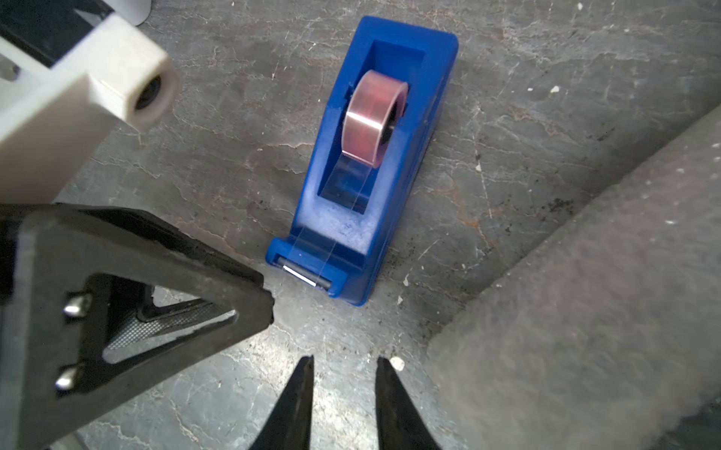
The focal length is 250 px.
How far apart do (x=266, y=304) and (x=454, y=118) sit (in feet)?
0.591

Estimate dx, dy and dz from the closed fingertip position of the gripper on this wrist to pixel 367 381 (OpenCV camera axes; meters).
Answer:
(0.012, 0.048, 0.075)

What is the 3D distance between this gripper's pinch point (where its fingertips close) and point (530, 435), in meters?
0.075

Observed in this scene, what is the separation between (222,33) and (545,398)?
351 mm

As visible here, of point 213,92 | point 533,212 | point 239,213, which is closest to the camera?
point 533,212

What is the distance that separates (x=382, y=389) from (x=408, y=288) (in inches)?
3.86

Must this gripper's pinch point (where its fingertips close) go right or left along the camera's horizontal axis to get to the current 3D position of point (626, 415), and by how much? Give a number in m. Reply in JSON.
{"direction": "right", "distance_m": 0.100}

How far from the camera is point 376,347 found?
0.173 meters

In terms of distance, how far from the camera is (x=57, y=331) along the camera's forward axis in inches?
2.94

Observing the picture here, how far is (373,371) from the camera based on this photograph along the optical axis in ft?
0.558

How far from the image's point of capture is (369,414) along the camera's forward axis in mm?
166

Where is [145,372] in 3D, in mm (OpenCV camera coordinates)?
(-74, 51, 93)

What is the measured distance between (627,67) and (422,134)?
0.568 feet

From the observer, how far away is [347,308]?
0.592 ft

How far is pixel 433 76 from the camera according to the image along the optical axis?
132mm

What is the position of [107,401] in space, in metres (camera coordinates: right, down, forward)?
(-0.083, 0.057, 0.088)

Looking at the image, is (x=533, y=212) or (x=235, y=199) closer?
(x=533, y=212)

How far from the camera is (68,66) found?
0.273ft

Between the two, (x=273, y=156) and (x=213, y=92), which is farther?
(x=213, y=92)

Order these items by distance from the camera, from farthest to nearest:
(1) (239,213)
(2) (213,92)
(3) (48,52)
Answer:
(2) (213,92) → (1) (239,213) → (3) (48,52)

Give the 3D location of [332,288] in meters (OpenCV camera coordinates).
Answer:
(-0.007, 0.029, 0.123)

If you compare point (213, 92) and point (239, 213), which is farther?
point (213, 92)

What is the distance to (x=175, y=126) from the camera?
0.240 metres

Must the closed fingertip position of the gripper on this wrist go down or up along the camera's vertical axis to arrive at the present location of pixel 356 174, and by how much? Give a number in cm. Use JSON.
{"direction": "up", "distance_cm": 7.7}

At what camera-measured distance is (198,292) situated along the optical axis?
0.100m

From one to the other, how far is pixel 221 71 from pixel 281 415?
276mm

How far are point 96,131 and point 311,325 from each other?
0.493 feet
